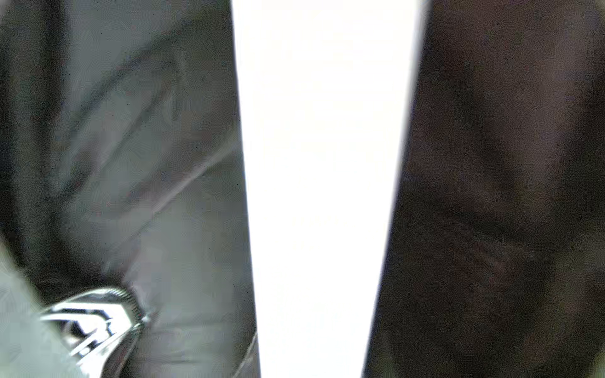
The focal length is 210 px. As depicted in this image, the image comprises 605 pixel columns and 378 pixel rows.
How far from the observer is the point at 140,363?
0.360 ft

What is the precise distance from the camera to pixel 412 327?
73 mm

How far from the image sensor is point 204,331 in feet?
0.247

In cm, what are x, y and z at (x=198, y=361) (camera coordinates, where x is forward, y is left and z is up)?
(8.0, 3.8, -6.2)

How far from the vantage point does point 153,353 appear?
11.1cm

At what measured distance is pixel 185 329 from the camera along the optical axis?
147 millimetres

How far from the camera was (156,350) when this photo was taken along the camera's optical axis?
113mm

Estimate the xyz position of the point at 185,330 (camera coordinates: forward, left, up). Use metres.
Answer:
(0.147, 0.078, -0.094)

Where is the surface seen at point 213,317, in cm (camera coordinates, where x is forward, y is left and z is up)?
(8.2, 3.3, -4.8)

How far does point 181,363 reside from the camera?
0.062 meters

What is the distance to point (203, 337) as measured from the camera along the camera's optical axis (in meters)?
0.074

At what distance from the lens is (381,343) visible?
0.246ft
